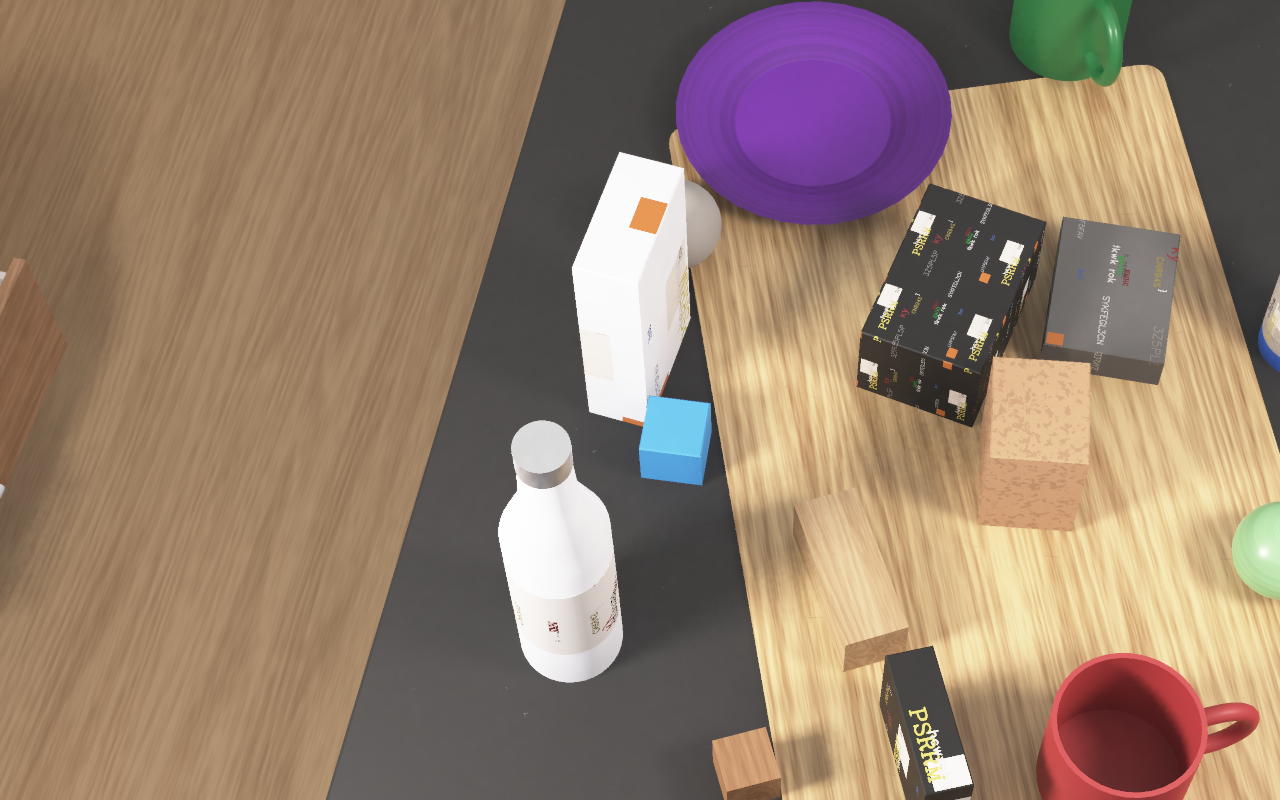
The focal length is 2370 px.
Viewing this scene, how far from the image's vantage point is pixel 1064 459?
1.32 m

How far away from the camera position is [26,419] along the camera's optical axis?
225.4 cm

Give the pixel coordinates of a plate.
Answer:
(813, 113)

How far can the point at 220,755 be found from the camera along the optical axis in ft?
7.49

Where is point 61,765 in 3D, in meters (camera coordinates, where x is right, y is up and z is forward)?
(-0.559, -0.353, 2.284)

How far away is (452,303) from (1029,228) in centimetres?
118.2

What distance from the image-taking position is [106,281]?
255.7 cm

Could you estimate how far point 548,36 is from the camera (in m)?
2.70

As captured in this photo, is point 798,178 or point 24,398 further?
point 24,398

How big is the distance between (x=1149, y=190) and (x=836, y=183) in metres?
0.20

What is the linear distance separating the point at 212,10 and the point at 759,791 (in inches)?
65.80

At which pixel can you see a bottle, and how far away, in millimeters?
(559, 561), 1236 millimeters

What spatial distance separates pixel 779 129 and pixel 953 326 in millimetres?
222

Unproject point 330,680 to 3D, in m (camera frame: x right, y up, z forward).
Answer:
(-0.303, -0.275, 2.316)

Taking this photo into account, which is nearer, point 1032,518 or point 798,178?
point 1032,518

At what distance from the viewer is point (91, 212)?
102.46 inches

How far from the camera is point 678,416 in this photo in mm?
1406

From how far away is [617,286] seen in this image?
131.1 centimetres

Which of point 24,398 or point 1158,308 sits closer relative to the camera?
point 1158,308
